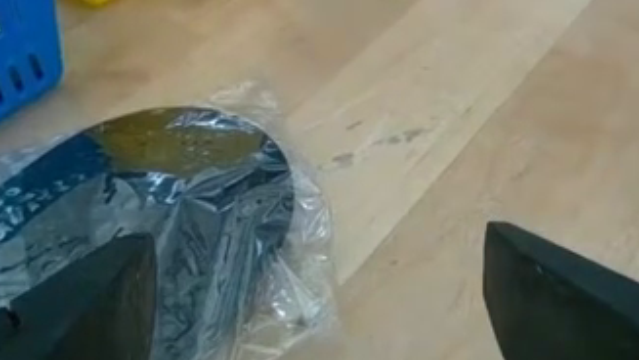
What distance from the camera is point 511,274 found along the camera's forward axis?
10.0cm

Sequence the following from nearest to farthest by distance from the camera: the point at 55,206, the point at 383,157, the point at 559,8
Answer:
the point at 55,206 < the point at 383,157 < the point at 559,8

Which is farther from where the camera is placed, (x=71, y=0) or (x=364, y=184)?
(x=71, y=0)

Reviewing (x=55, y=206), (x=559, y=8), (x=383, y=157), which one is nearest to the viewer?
(x=55, y=206)

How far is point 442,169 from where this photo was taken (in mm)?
168

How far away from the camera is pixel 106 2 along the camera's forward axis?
227 millimetres

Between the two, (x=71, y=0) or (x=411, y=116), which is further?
(x=71, y=0)

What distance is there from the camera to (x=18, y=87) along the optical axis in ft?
0.611

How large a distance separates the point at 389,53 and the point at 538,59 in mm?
44

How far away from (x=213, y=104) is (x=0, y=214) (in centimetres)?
6.8

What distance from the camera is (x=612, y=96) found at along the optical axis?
0.182 meters

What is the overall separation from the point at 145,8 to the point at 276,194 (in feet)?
0.354

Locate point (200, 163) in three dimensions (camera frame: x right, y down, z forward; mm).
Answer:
(-31, -4, 160)

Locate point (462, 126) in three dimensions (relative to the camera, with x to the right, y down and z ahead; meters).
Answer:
(0.039, -0.015, 0.178)

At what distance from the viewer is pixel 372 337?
0.139 meters

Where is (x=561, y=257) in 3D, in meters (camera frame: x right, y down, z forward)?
(0.034, 0.011, 0.095)

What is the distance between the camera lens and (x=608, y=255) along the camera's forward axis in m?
0.150

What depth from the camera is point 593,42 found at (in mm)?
198

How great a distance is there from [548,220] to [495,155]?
22 mm

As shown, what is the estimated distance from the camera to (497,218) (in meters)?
0.158

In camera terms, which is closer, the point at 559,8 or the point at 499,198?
the point at 499,198

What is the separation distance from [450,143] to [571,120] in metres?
0.034

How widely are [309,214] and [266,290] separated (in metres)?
0.024
